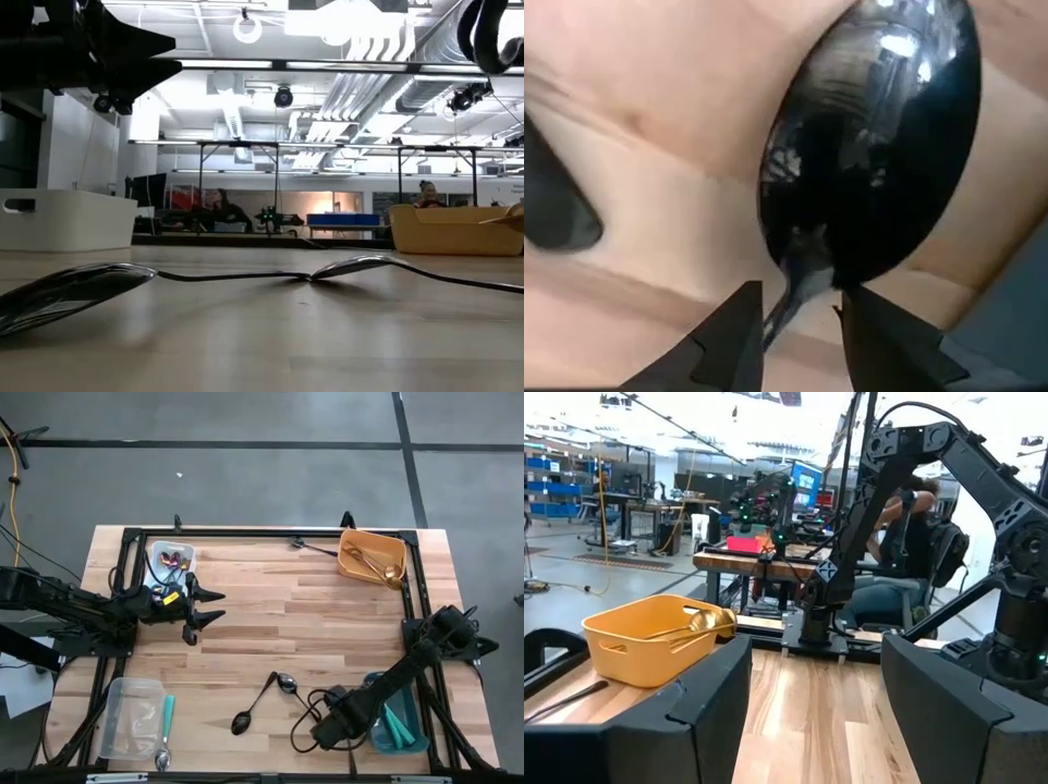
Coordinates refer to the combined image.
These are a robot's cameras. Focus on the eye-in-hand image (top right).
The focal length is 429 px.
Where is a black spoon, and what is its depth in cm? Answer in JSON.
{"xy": [891, 92], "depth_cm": 8.8}
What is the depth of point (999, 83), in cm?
9.4
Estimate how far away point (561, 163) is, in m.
0.097
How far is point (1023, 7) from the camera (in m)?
0.086
